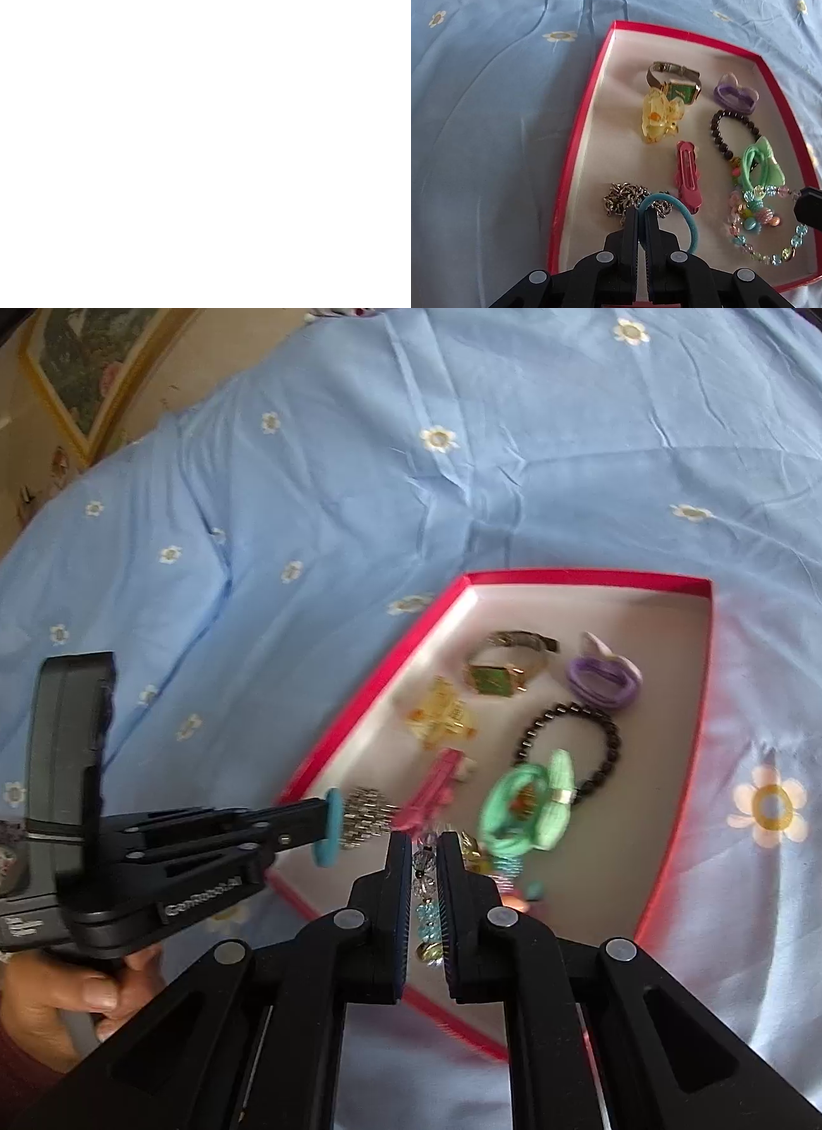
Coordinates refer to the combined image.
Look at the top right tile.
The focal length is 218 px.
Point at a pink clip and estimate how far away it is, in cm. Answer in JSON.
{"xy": [687, 174], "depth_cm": 15.7}
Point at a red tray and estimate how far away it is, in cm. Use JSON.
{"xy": [788, 111], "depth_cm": 19.8}
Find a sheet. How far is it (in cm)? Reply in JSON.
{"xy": [473, 103], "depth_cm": 14.6}
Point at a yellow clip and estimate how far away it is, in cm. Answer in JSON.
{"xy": [659, 120], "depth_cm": 16.2}
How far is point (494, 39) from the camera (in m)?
0.215
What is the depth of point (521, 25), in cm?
24.5
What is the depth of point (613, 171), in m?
0.159
